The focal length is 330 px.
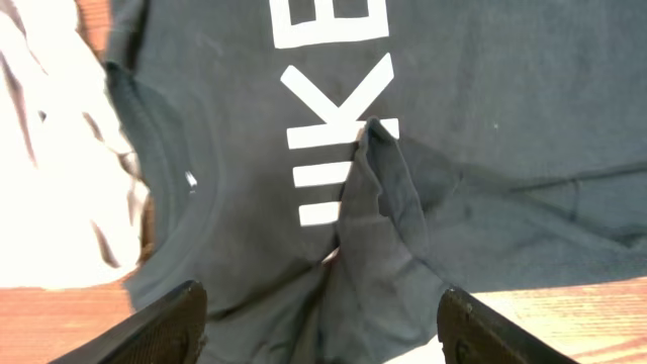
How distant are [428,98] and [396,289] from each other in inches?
5.92

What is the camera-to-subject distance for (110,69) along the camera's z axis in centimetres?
25.4

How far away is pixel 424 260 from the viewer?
25.7 cm

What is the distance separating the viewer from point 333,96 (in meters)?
0.250

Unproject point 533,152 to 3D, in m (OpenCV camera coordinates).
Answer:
(0.154, -0.023, 0.241)

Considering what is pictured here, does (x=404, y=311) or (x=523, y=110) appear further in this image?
(x=404, y=311)

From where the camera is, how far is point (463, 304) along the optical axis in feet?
0.269

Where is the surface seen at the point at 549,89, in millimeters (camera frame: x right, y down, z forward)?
(162, -68, 235)

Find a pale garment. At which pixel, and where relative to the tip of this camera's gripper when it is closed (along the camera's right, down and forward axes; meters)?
(51, 173), offset (-0.198, -0.041, 0.141)

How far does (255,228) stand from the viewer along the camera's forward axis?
0.267 meters

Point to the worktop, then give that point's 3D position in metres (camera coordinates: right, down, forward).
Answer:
(585, 313), at (0.201, 0.101, 0.250)

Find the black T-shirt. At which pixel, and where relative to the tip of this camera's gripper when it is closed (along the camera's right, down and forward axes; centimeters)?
(485, 152), offset (12.1, -5.7, 14.9)

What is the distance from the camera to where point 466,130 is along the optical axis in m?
0.244

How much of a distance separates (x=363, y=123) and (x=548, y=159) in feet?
0.456

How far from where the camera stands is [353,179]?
0.837 ft

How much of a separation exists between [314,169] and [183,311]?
0.598ft

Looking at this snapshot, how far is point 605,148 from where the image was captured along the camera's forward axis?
0.236 m

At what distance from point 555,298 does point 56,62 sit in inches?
16.68
